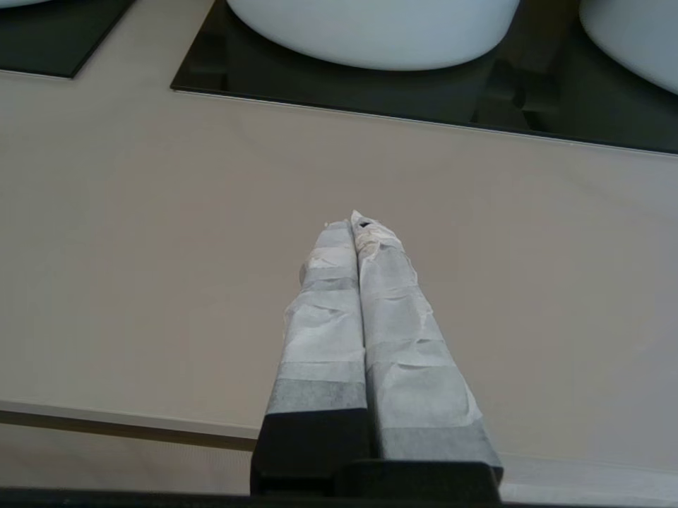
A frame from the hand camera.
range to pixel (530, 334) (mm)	270
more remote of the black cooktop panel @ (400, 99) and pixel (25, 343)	black cooktop panel @ (400, 99)
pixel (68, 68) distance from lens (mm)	373
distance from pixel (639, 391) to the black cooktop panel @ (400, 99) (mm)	275
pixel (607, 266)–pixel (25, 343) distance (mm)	354
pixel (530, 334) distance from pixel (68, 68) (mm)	411
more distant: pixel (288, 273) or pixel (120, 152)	pixel (120, 152)
